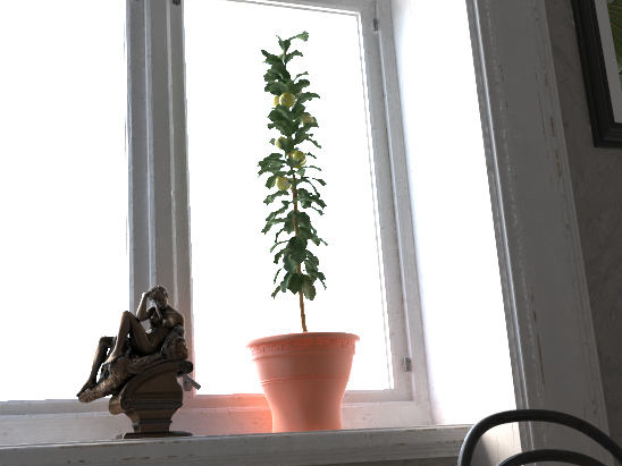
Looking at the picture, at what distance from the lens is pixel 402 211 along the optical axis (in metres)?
2.65

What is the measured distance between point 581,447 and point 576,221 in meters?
0.51

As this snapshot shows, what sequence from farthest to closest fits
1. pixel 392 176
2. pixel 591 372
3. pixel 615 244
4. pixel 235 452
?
pixel 392 176 > pixel 615 244 > pixel 591 372 > pixel 235 452

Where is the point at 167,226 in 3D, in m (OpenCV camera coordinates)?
(-0.34, -0.02, 2.38)

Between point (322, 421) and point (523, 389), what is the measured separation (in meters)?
0.44

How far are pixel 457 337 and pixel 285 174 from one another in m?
0.57

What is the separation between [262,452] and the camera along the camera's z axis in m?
2.13

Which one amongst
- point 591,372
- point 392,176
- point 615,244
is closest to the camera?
point 591,372

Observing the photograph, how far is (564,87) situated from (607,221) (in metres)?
0.35

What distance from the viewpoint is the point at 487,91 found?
236 cm

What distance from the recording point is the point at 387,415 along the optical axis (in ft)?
8.17

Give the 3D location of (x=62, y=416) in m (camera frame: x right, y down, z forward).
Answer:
(-0.53, 0.39, 2.19)

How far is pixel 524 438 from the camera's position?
2.20 m

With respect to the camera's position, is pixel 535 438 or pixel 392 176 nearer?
pixel 535 438

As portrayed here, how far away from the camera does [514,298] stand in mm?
2248

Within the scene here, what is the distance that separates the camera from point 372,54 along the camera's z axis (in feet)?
9.06

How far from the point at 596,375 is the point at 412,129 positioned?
2.59ft

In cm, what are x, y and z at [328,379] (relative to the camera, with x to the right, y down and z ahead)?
(4, 32, 223)

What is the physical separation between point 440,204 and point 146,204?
2.38 ft

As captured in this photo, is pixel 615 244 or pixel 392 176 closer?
pixel 615 244

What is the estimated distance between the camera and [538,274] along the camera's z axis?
2.28m

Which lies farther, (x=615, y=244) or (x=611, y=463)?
(x=615, y=244)

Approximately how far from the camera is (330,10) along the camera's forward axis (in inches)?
109
